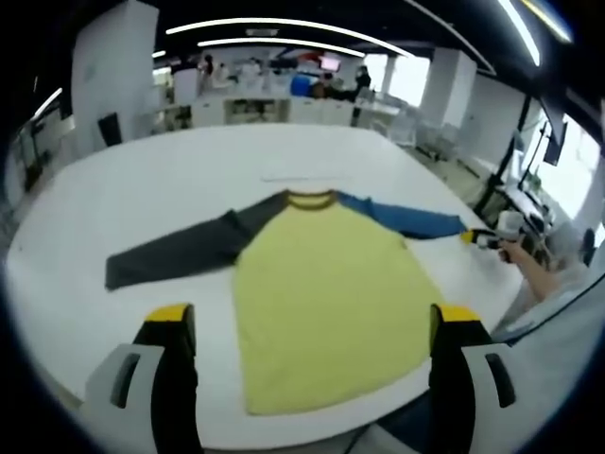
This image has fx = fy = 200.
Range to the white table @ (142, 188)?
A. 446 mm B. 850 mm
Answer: A. 446 mm
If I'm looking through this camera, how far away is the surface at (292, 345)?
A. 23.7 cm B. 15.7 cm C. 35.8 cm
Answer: A. 23.7 cm
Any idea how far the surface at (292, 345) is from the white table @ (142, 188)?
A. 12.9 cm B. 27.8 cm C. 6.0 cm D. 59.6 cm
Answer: D. 59.6 cm
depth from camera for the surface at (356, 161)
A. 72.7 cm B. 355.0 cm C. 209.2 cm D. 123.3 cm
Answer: A. 72.7 cm
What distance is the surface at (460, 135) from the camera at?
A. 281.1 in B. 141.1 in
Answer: B. 141.1 in
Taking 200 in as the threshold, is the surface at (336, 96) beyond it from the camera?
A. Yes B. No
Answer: B. No
